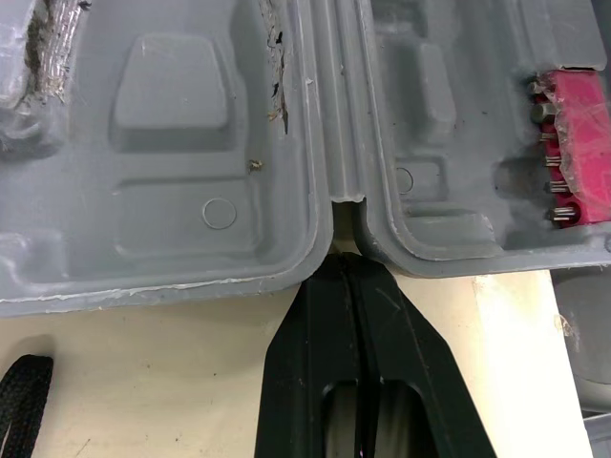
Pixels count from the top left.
Please tell me the depth of the spot at [369, 85] as seen from the camera.
8.7 cm
Please tell me the depth of the spot at [180, 378] as seen from the camera.
8.3 cm
Please tell me the depth of the spot at [135, 248] as seen from the camera.
8.2 cm
Please tell me the depth of the spot at [566, 25] as seen from the camera.
10.9 cm
Please tell me the depth of the spot at [383, 232] as seen from the camera.
8.0 cm
Please tell me the depth of the spot at [158, 394] as seen from the camera.
8.2 cm
